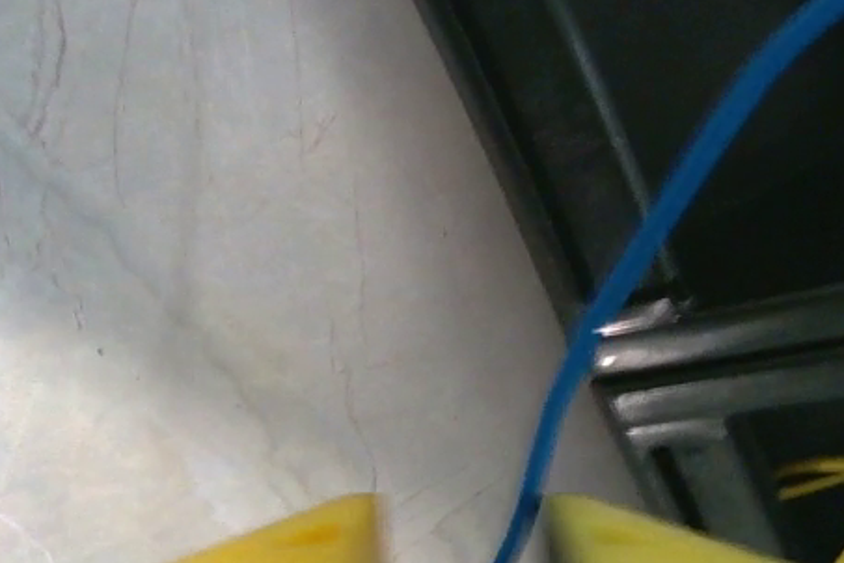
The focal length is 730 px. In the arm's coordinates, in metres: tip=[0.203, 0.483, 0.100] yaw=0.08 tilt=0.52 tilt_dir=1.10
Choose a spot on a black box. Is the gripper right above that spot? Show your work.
Black box: pixel (498, 49)
Going straight down, the gripper lands at: (361, 402)
Error right in the picture ~ 0.021 m
Error up in the picture ~ 0.074 m
Picture right, in the arm's axes = (cos(yaw), sin(yaw)) = (cos(0.08), sin(0.08)) = (0.997, 0.080)
Picture up, in the arm's axes = (-sin(yaw), cos(yaw)) = (-0.080, 0.997)
Move = error right * picture right + error up * picture up = 0.021 * (0.997, 0.080) + 0.074 * (-0.080, 0.997) = (0.015, 0.075) m
Goal = tip + move = (0.203, 0.483) + (0.015, 0.075) = (0.218, 0.558) m
Length of the move = sqrt(0.015**2 + 0.075**2) = 0.076 m
Lined up (within 0.02 m)? 0.076 >= 0.02, so no
